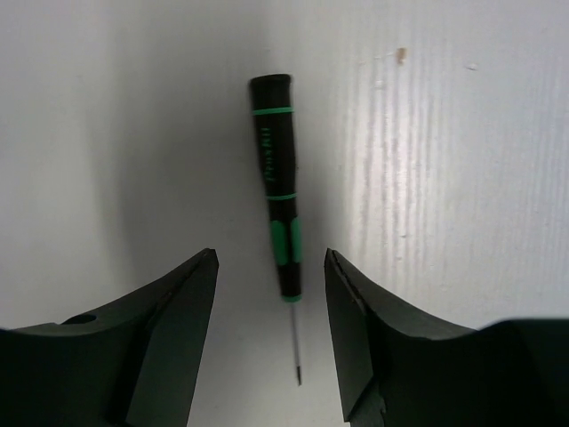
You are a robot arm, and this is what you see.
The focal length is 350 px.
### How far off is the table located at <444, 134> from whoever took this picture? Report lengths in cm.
I'd estimate 14.8 centimetres.

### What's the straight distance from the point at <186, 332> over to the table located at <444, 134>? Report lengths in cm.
I'd say 12.8 centimetres.

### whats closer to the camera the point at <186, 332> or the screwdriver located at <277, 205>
Looks like the point at <186, 332>.

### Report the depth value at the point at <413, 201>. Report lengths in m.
About 0.156 metres from the camera.

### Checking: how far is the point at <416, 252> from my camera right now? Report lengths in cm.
Looks like 16.1 centimetres.

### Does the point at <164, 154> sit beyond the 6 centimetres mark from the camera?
Yep.

